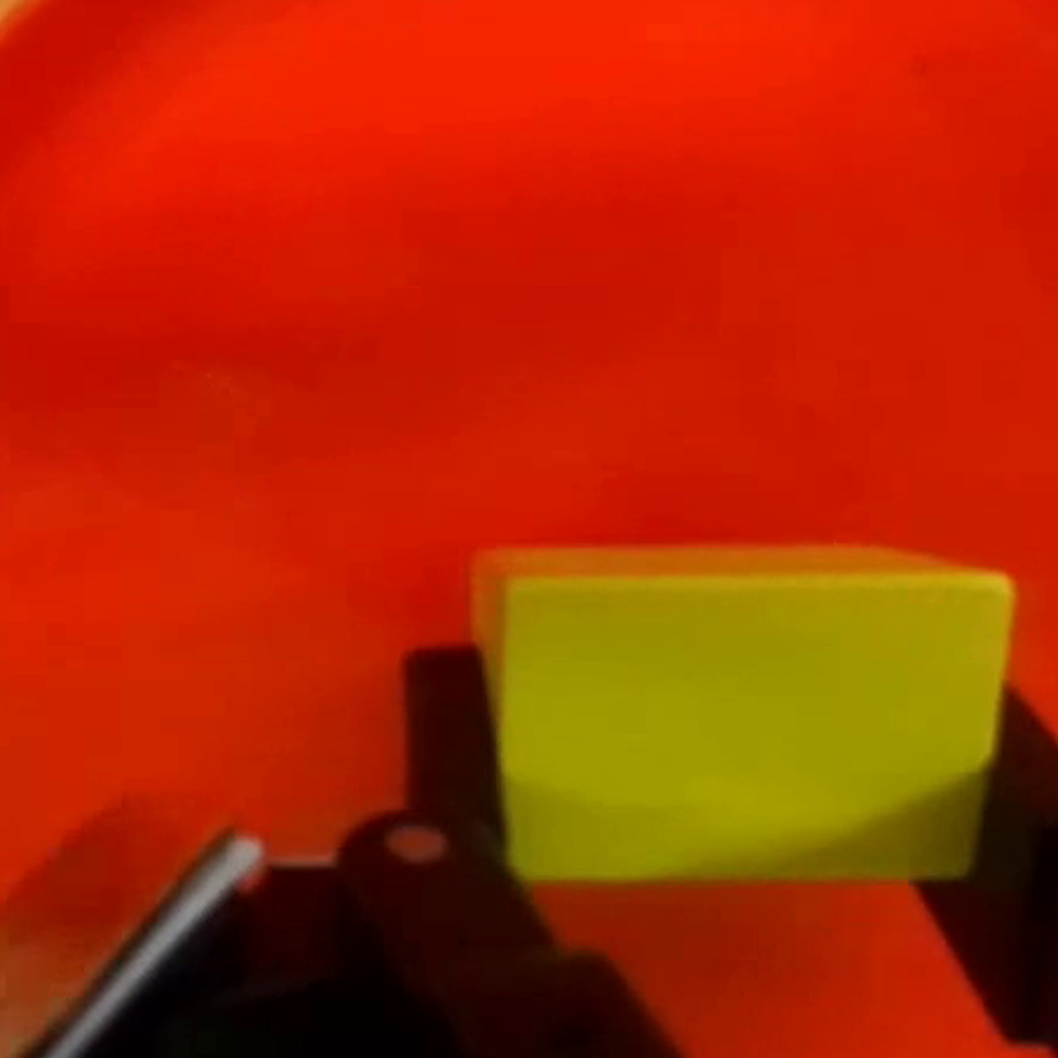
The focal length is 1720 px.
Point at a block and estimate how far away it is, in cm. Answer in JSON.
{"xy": [750, 691], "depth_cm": 14.7}
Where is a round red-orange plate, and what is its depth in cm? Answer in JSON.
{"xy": [675, 153], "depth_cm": 18.1}
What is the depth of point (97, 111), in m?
0.175
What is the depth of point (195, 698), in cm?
20.1
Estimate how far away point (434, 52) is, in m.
0.177
